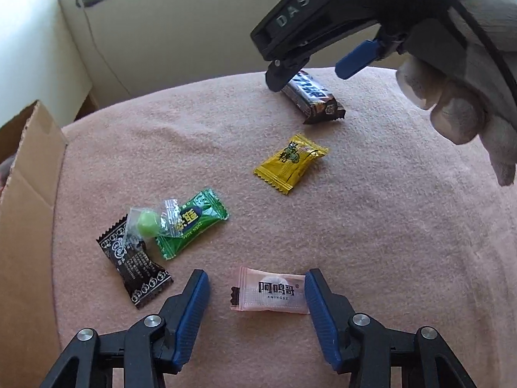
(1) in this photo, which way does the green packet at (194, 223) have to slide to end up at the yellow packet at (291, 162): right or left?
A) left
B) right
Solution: B)
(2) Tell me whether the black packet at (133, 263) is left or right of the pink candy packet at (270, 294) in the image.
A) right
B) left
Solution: B)
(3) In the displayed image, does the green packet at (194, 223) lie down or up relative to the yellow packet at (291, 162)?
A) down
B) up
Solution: A)
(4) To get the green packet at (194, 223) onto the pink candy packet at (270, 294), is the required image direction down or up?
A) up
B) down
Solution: B)
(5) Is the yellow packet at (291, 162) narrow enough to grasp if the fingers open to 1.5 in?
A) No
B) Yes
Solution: B)
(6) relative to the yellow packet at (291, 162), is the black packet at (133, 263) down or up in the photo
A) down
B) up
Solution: A)
